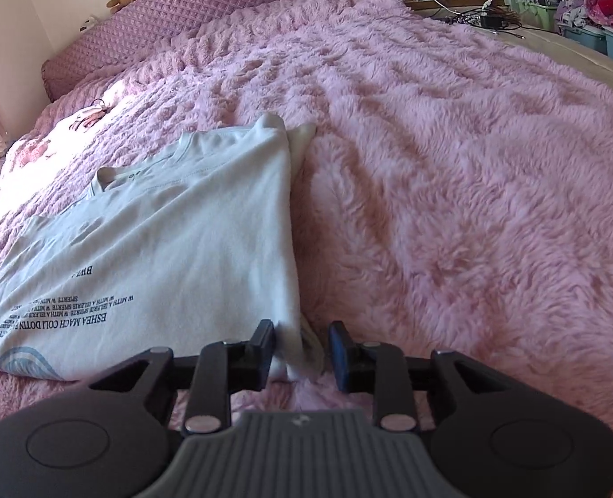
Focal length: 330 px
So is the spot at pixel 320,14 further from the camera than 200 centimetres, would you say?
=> nope
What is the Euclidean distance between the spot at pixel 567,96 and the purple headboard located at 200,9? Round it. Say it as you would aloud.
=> one hundred ninety-three centimetres
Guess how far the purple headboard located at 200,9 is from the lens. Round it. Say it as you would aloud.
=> one hundred forty-seven centimetres
